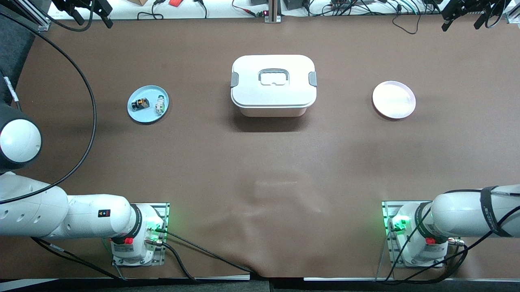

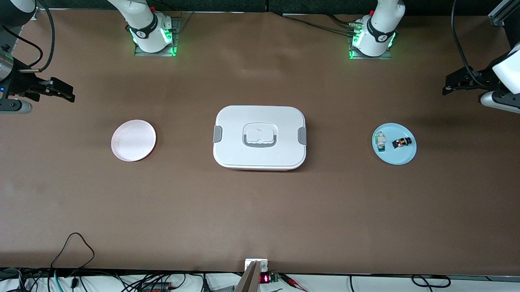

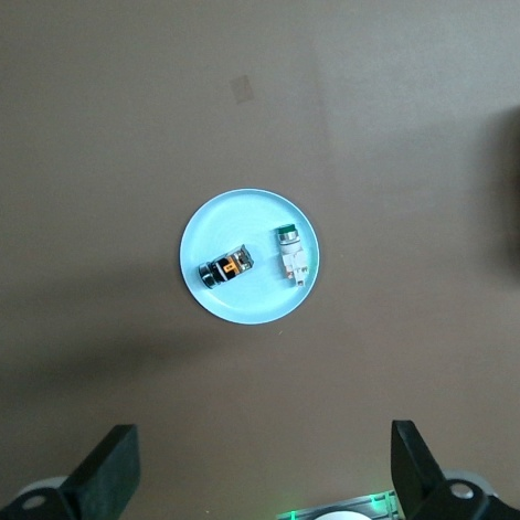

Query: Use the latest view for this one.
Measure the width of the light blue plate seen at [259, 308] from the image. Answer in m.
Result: approximately 0.188 meters
